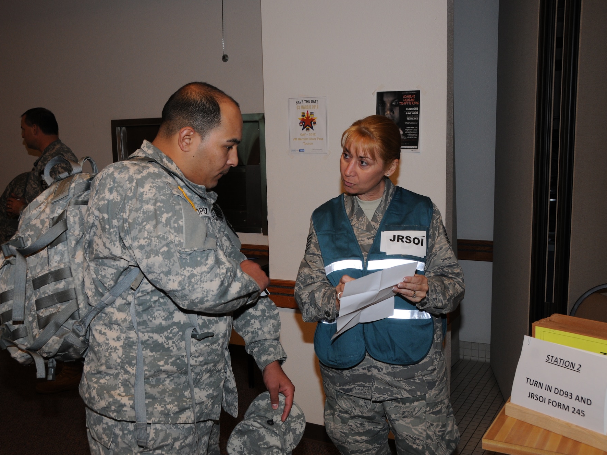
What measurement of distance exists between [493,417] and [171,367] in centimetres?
256

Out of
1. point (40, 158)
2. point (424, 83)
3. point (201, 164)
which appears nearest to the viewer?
point (201, 164)

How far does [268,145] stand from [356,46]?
75cm

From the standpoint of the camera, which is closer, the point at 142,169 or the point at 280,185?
the point at 142,169

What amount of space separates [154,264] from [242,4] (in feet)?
10.8

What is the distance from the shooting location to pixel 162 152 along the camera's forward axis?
1.45 metres

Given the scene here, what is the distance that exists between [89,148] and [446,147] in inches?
146

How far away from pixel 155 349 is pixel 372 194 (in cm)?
101

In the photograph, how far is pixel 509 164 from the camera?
3220 mm

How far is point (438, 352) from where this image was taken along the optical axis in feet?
6.07

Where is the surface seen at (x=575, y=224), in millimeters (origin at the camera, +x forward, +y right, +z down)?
(2511, 1453, -17)

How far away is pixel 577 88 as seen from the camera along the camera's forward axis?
239cm

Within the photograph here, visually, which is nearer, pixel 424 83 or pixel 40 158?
pixel 424 83

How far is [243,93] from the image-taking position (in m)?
3.99

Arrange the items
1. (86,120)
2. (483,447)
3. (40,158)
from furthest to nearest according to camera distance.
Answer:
1. (86,120)
2. (40,158)
3. (483,447)

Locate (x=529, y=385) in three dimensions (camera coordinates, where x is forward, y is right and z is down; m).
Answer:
(1.34, 0.65, 0.45)

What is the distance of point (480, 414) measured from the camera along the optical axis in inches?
126

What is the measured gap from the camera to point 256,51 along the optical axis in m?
3.91

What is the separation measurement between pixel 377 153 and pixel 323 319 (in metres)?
0.66

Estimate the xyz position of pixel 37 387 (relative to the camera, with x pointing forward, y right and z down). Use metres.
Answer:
(3.60, -2.04, 1.23)

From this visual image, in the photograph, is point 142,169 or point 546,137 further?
point 546,137

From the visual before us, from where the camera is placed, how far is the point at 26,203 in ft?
13.6

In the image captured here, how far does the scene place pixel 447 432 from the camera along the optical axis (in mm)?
1788
